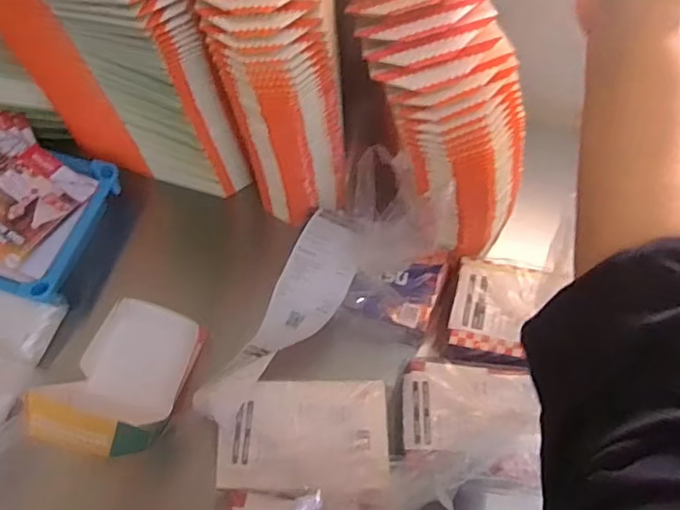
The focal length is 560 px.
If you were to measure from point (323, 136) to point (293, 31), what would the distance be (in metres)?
0.140

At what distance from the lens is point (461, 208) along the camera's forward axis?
1.936 ft

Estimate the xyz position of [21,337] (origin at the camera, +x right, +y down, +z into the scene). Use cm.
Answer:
(-37.5, 9.7, 62.8)

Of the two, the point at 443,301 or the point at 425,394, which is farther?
the point at 443,301

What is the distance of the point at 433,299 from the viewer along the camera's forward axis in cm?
63.9

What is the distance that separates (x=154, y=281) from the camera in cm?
106.8

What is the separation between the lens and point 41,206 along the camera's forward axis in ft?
2.187

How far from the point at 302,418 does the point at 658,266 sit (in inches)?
14.68

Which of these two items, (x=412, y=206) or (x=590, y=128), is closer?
(x=590, y=128)

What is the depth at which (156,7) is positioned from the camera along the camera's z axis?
0.498 metres

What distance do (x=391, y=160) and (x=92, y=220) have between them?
397 millimetres

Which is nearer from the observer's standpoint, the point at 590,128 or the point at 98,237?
the point at 590,128

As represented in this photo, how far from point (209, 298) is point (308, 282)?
546 mm

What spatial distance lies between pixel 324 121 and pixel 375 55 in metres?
0.115

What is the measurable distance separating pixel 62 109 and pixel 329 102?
0.357 metres

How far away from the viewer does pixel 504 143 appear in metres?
0.538

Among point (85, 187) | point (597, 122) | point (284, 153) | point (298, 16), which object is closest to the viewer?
point (597, 122)

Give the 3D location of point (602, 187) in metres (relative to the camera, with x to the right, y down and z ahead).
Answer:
(0.160, -0.041, 0.359)

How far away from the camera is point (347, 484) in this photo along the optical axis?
0.533 metres

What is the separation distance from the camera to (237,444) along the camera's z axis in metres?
0.556

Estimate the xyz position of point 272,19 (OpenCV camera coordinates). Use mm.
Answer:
(-56, -190, 463)

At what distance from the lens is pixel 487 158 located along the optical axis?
1.759 ft

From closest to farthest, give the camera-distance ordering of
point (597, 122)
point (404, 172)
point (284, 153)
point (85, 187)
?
point (597, 122), point (404, 172), point (284, 153), point (85, 187)
